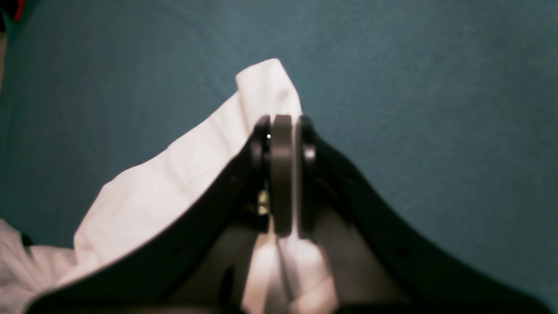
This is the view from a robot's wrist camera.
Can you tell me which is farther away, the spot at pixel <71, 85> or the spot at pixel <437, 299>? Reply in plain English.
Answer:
Of the two, the spot at pixel <71, 85> and the spot at pixel <437, 299>, the farther is the spot at pixel <71, 85>.
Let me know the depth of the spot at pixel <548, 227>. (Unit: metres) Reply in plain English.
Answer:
The distance from the camera to the spot at pixel <548, 227> comes out to 0.066 m.
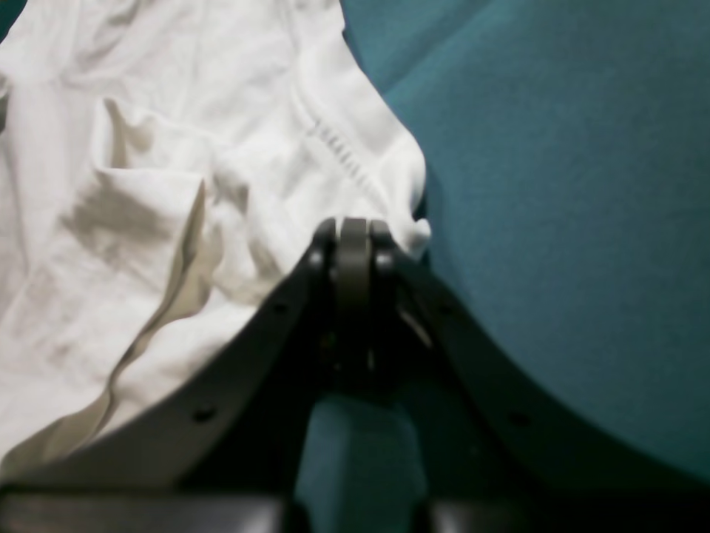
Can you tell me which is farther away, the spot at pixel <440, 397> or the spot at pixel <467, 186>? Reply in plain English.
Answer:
Of the two, the spot at pixel <440, 397> and the spot at pixel <467, 186>, the farther is the spot at pixel <467, 186>.
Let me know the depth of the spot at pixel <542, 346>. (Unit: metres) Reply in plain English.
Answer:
The distance from the camera to the spot at pixel <542, 346> comes out to 0.121 m.
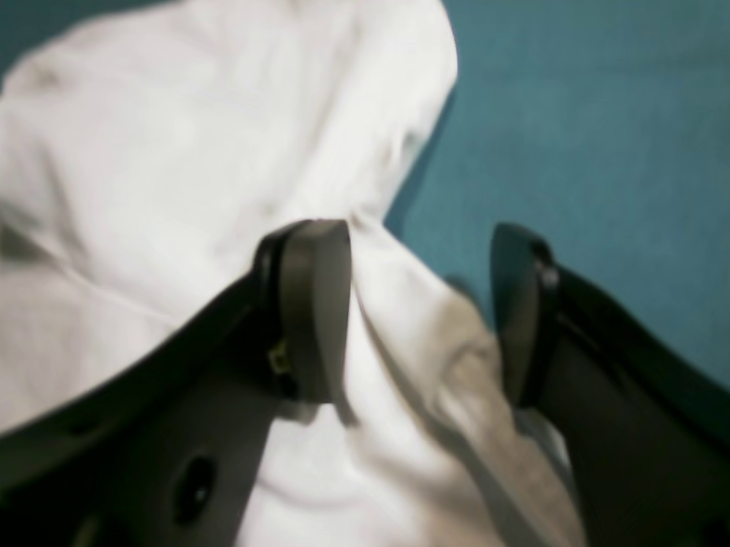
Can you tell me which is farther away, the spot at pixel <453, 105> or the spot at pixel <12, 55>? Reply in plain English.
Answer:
Of the two, the spot at pixel <453, 105> and the spot at pixel <12, 55>, the farther is the spot at pixel <12, 55>.
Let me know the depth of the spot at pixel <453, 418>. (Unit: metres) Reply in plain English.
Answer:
The distance from the camera to the spot at pixel <453, 418> comes out to 0.094 m.
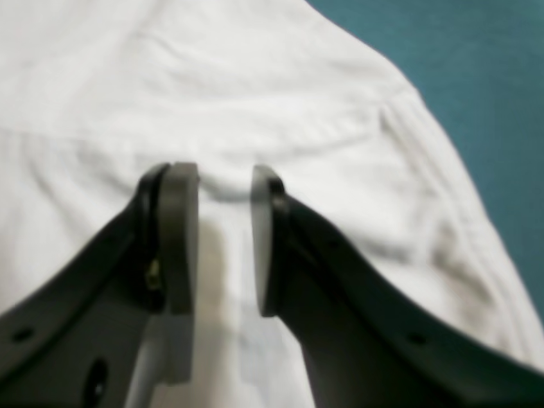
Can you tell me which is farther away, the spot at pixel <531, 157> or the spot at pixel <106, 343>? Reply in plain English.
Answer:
Of the two, the spot at pixel <531, 157> and the spot at pixel <106, 343>, the farther is the spot at pixel <531, 157>.
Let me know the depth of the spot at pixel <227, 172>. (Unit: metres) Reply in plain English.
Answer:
The distance from the camera to the spot at pixel <227, 172> comes out to 0.135 m.
